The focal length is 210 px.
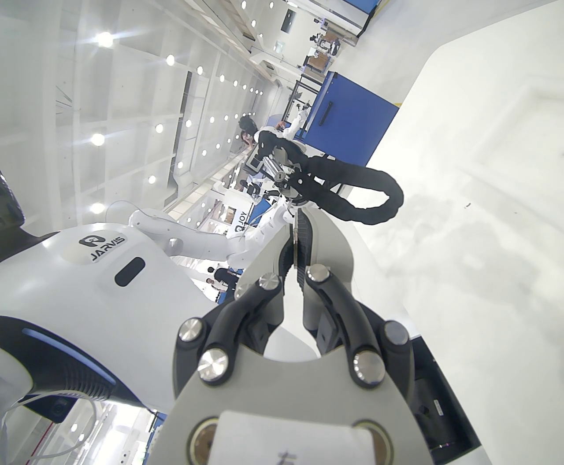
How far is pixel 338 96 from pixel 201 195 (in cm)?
528.5

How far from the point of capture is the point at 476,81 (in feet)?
1.352

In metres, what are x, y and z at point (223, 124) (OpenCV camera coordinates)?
(-1.667, -2.872, 5.915)

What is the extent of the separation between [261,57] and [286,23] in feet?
3.368

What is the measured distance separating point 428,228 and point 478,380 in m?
0.251

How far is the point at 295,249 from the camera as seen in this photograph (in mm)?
115

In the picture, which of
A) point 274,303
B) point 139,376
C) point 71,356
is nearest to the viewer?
point 274,303

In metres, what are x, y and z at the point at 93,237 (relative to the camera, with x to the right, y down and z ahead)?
(-0.327, 0.020, 0.350)

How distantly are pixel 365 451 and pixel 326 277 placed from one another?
53 mm

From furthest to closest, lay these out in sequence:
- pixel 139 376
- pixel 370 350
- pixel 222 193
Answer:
pixel 222 193
pixel 139 376
pixel 370 350

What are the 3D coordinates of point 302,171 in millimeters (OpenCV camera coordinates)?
(33, -90, 348)

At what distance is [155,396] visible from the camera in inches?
11.71

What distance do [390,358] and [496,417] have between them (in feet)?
0.929

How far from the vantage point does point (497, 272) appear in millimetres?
262

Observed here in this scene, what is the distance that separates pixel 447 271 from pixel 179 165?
19.424 feet

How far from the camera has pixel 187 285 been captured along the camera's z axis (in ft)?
1.447

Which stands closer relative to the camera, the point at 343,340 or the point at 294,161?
the point at 343,340

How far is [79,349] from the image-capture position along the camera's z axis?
9.91 inches

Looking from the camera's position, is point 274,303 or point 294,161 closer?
point 274,303

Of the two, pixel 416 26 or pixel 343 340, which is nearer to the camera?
pixel 343 340

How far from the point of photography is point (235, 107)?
6.040 metres

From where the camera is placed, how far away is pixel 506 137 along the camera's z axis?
299 mm

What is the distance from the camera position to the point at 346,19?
3903 millimetres
